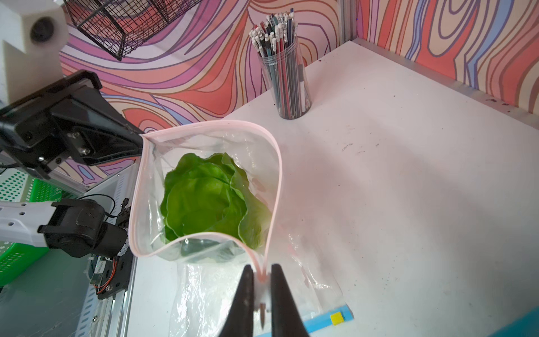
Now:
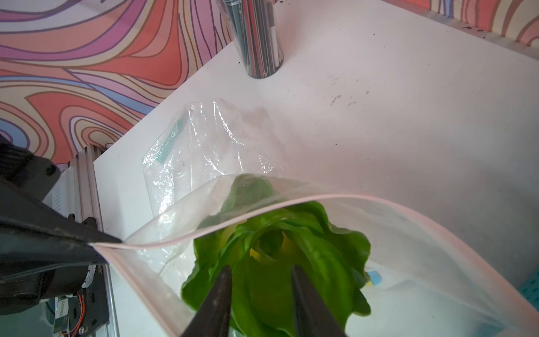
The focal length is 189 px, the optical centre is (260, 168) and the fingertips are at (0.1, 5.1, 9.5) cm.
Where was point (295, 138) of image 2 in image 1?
[305, 173]
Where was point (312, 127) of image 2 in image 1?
[321, 166]
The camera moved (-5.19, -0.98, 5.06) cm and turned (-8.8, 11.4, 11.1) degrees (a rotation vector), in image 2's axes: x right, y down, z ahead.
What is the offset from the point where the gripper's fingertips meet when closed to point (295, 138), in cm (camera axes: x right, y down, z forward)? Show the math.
Same point in image 1: (305, 173)
Lens distortion: small
With the camera's turn undone = (305, 173) rotated by (8.8, -11.4, -11.1) degrees = (264, 139)
Parallax in x = 264 − 295 = -31 px
Pixels from centre = 264 − 260 = 4 px
Depth = (focal length × move right − pixels from centre × move ahead) / parallax = (189 × (-5.19) − 4 × 5.06) / (-31) = (-980.91 − 20.24) / (-31) = -1001.15 / (-31) = 32.3 cm
Right of the camera ≈ 6.1 cm
Down from the camera ≈ -4.7 cm
From the fingertips = (right, down, depth) − fingertips = (6.1, -4.7, 32.3) − (0.1, 5.1, 9.5) = (6.0, -9.8, 22.8) cm
Between the fingers? no
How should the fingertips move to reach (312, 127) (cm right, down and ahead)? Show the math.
Same point in image 1: (321, 166)
Lens distortion: small
With the camera's turn undone = (321, 166) rotated by (8.8, -11.4, -11.1) degrees = (278, 130)
Parallax in x = 278 − 312 = -34 px
Pixels from centre = 278 − 260 = 18 px
Depth = (focal length × move right − pixels from centre × move ahead) / parallax = (189 × (-5.19) − 18 × 5.06) / (-34) = (-980.91 − 91.08) / (-34) = -1071.99 / (-34) = 31.5 cm
Right of the camera ≈ 8.6 cm
Down from the camera ≈ -6.3 cm
From the fingertips = (right, down, depth) − fingertips = (8.6, -6.3, 31.5) − (0.1, 5.1, 9.5) = (8.5, -11.4, 22.0) cm
Between the fingers? no
